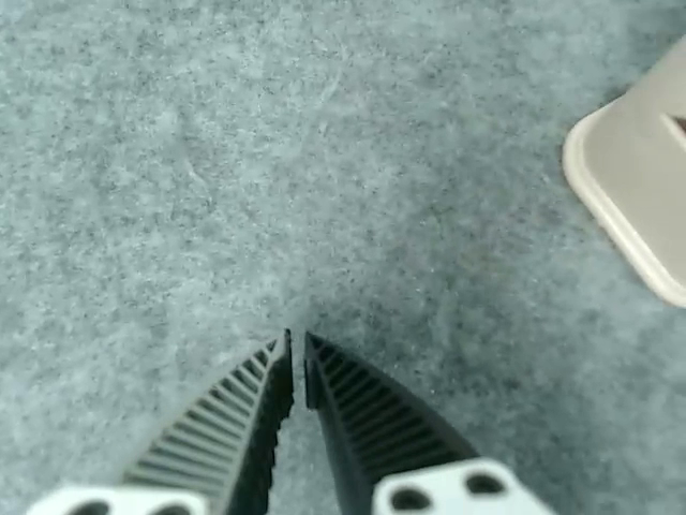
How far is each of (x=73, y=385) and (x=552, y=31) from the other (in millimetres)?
198

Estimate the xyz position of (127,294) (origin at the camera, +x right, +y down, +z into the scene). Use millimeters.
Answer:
(-66, 11, 150)

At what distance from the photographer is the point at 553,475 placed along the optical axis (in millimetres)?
146

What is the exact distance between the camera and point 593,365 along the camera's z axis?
15.2cm

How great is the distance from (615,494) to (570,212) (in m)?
0.09

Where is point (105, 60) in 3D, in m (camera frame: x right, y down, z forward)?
(-0.080, -0.067, 0.166)

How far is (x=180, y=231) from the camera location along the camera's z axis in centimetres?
15.5

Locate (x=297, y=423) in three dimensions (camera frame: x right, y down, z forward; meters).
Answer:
(-0.012, 0.049, 0.144)

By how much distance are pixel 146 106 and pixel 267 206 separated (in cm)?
5.4

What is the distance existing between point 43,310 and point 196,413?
3.08 inches

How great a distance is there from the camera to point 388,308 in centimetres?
15.3

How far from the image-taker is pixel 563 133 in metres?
0.17

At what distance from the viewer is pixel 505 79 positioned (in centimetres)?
17.1

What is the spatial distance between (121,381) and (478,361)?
0.11 metres

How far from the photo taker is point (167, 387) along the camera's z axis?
14.6 cm

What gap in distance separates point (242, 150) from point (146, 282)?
5.3cm

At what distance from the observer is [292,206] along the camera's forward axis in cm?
15.8

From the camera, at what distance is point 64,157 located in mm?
156
